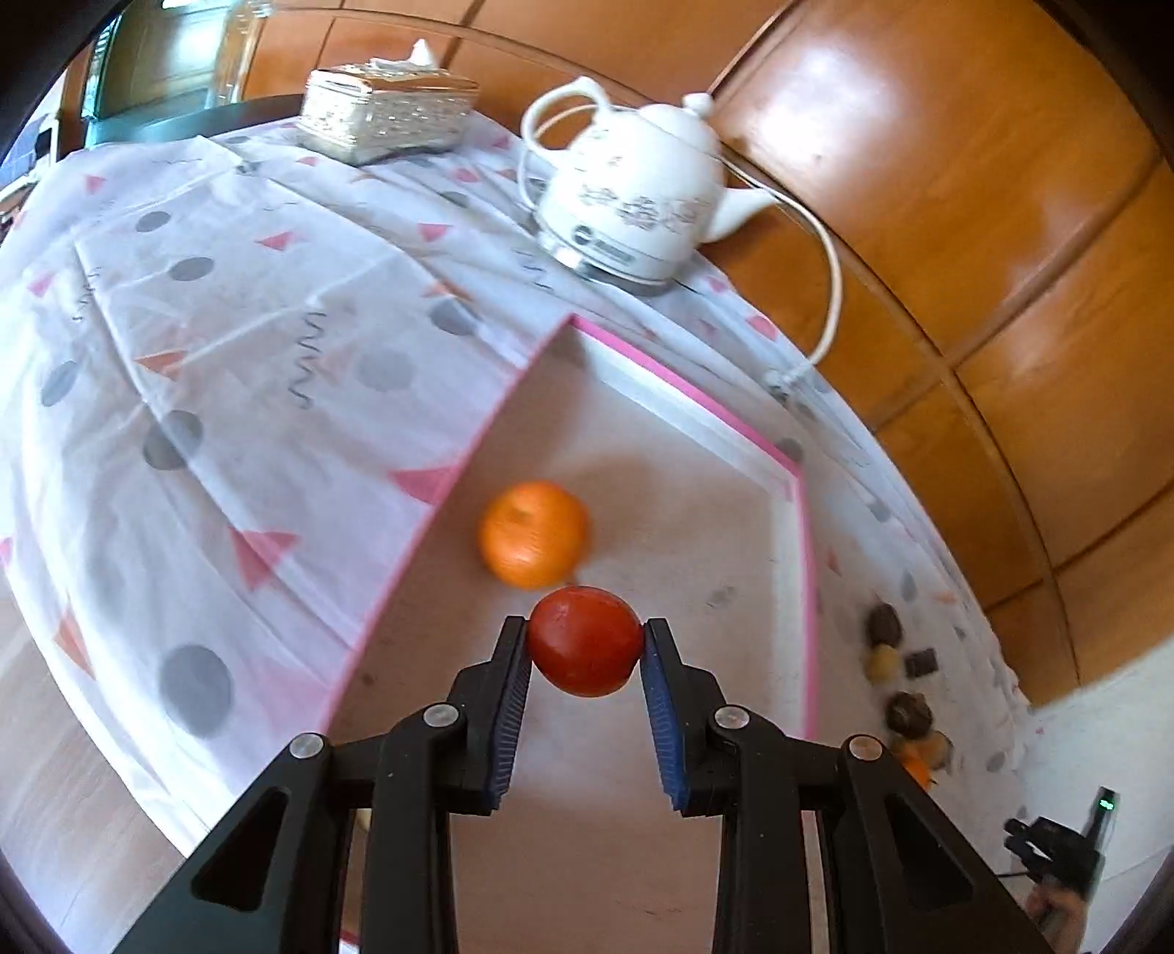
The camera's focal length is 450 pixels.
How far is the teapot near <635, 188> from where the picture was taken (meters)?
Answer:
Estimated at 0.282 m.
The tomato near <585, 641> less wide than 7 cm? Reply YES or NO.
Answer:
YES
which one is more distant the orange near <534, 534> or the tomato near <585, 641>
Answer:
The farther one is the orange.
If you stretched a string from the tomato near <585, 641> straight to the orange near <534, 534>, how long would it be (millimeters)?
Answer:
The distance is about 55 mm.
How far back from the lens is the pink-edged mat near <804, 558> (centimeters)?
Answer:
Maybe 23.9 cm.
